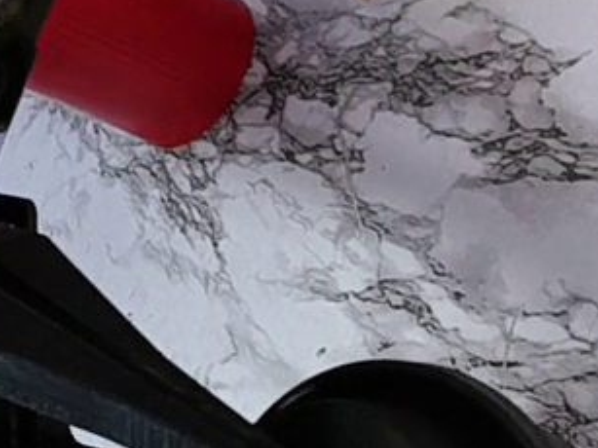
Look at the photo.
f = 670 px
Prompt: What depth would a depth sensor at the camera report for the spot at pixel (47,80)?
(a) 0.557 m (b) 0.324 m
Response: b

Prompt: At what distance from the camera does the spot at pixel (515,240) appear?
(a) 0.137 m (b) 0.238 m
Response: b

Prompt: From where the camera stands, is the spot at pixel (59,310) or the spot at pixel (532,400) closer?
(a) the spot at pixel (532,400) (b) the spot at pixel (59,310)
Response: b

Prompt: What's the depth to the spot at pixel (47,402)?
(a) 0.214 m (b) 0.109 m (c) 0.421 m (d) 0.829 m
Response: b

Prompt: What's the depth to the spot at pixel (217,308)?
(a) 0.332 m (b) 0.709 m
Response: a

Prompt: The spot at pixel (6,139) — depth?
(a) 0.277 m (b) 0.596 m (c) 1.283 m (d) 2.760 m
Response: b

